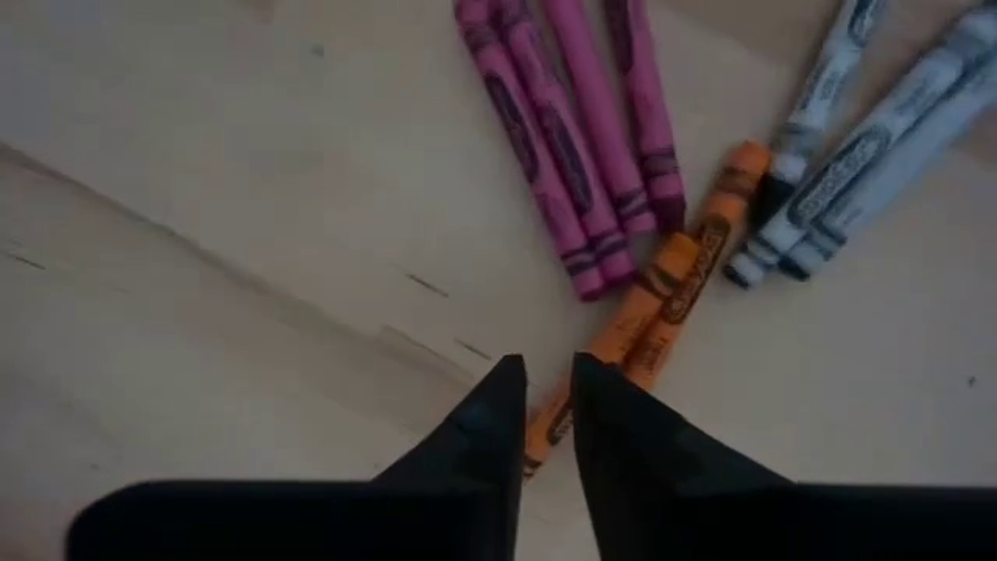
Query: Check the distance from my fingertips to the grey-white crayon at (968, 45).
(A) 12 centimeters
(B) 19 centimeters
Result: (A) 12 centimeters
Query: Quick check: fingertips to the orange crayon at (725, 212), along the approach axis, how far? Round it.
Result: 3 centimeters.
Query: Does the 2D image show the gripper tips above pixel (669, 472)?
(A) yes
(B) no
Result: (A) yes
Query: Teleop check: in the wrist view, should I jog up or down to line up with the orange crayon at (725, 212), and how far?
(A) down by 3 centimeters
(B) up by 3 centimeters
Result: (B) up by 3 centimeters
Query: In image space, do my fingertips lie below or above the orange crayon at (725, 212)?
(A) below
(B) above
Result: (A) below
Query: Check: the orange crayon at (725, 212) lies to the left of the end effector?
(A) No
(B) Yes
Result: (A) No
